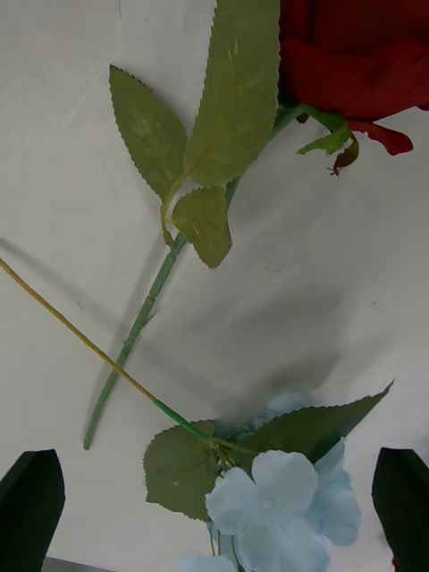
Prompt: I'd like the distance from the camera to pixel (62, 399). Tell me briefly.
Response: From where the picture was taken, pixel (62, 399) is about 24.6 cm away.

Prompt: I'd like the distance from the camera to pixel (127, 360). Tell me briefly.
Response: From where the picture was taken, pixel (127, 360) is about 23.2 cm away.

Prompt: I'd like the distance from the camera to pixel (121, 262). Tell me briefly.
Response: From where the picture was taken, pixel (121, 262) is about 19.3 cm away.

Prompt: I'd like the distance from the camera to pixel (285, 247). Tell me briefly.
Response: From where the picture was taken, pixel (285, 247) is about 19.8 cm away.

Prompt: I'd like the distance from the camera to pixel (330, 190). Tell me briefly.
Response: From where the picture was taken, pixel (330, 190) is about 18.2 cm away.

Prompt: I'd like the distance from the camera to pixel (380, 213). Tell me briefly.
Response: From where the picture was taken, pixel (380, 213) is about 19.2 cm away.

